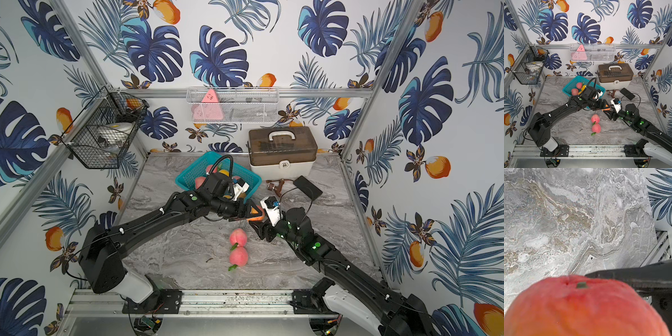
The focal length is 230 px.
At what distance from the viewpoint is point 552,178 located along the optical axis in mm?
333

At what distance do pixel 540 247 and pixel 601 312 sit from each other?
0.847ft

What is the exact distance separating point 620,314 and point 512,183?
25.3cm

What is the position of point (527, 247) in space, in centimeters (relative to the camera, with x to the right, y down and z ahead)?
(-7.9, -0.7, 30.6)

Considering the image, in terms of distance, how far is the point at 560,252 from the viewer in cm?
35.1

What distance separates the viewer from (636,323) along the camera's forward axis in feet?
0.24

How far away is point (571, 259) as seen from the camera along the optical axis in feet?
1.21

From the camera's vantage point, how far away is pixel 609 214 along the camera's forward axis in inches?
17.40

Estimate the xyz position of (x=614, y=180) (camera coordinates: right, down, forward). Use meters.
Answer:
(0.052, -0.133, 0.451)

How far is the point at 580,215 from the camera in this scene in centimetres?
37.9

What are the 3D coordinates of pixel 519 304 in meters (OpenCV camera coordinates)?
(-0.024, 0.017, 0.083)

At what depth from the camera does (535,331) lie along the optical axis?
73 mm

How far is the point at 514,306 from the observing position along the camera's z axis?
3.31 inches

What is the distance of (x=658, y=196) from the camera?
621mm
